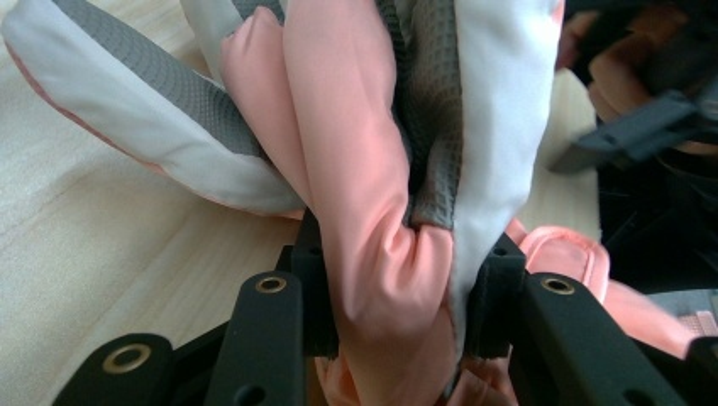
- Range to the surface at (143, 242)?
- 0.109 metres
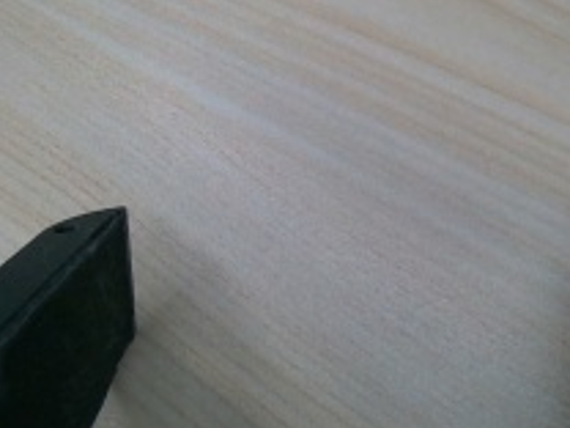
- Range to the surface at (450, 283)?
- 0.105 metres
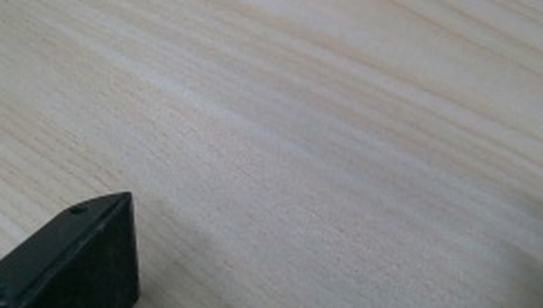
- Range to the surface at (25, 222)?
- 0.111 metres
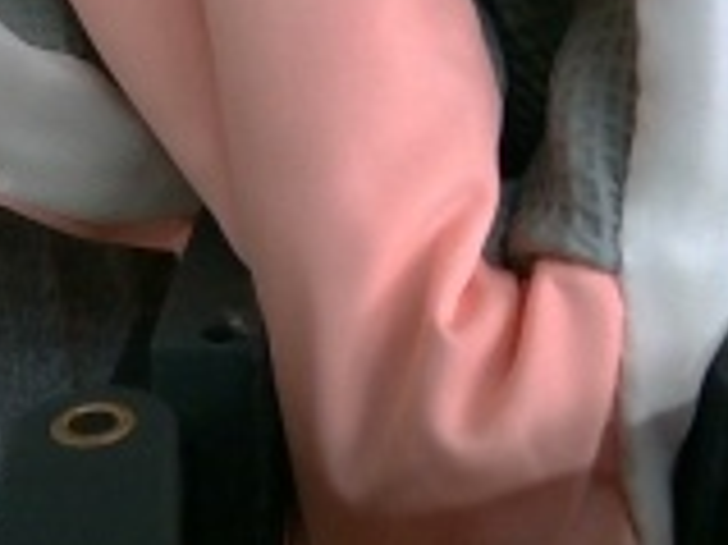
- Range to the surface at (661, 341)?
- 0.074 metres
